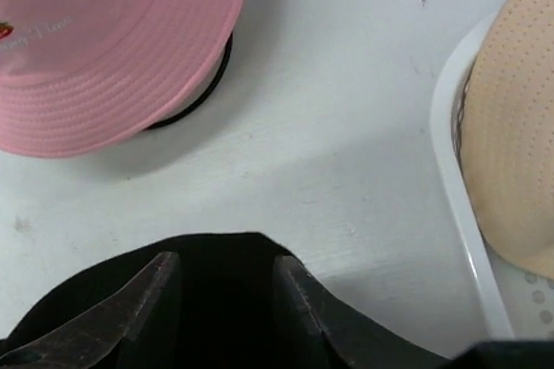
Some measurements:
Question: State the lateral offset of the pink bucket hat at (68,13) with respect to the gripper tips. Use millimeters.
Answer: 78 millimeters left to line up with the pink bucket hat at (68,13).

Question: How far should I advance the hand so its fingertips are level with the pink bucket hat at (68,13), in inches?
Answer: Still 6.1 inches.

